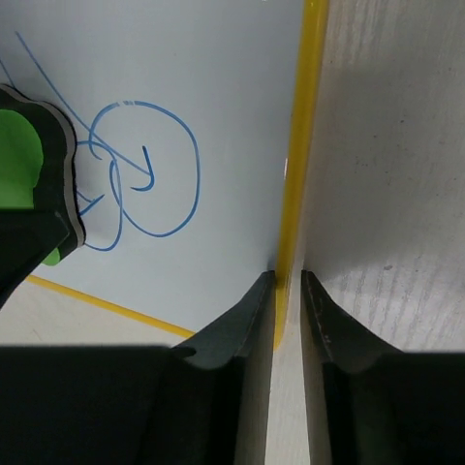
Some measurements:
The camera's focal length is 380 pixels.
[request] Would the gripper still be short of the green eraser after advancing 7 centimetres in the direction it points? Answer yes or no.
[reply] No
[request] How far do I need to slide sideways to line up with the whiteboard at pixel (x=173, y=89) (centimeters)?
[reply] Left 3.7 centimetres
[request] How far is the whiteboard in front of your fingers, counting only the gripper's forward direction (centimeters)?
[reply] 3.6 centimetres
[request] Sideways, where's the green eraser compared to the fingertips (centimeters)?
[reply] Left 9.2 centimetres
